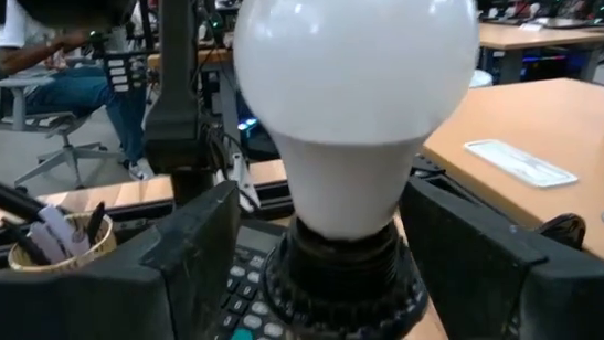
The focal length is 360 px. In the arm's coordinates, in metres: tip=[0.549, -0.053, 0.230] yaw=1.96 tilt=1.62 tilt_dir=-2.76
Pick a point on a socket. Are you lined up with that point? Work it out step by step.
Socket: pixel (343, 273)
Where the gripper would land if it went straight down: below the image
Gap right in the image ≈ 0.005 m
Gap up in the image ≈ -0.016 m (as if seen from straight overhead; perspective puts the point's pixel above the landing spot)
Image right, in the arm's axes = (cos(yaw), sin(yaw)) = (cos(1.96), sin(1.96)) = (-0.379, 0.925)
Image up, in the arm's axes = (-sin(yaw), cos(yaw)) = (-0.925, -0.379)
Move = gap right · image right + gap up · image up = 0.005 · (-0.379, 0.925) + (-0.016) · (-0.925, -0.379) = (0.013, 0.011) m
Target = tip + move = (0.549, -0.053) + (0.013, 0.011) = (0.562, -0.042) m
Distance to move = √(0.013² + 0.011²) = 0.017 m
Lined up (within 0.02 m)? 0.017 < 0.02, so yes
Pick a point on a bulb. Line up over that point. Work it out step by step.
Bulb: pixel (355, 86)
Where the gripper would land if it went straight down: below the image
Gap right in the image ≈ 0.006 m
Gap up in the image ≈ -0.027 m (as if seen from straight overhead; perspective puts the point's pixel above the landing spot)
Image right, in the arm's axes = (cos(yaw), sin(yaw)) = (cos(1.96), sin(1.96)) = (-0.379, 0.925)
Image up, in the arm's axes = (-sin(yaw), cos(yaw)) = (-0.925, -0.379)
Move = gap right · image right + gap up · image up = 0.006 · (-0.379, 0.925) + (-0.027) · (-0.925, -0.379) = (0.023, 0.016) m
Target = tip + move = (0.549, -0.053) + (0.023, 0.016) = (0.572, -0.037) m
Distance to move = √(0.023² + 0.016²) = 0.028 m
Already lined up (within 0.02 m)? 0.028 ≥ 0.02, so no
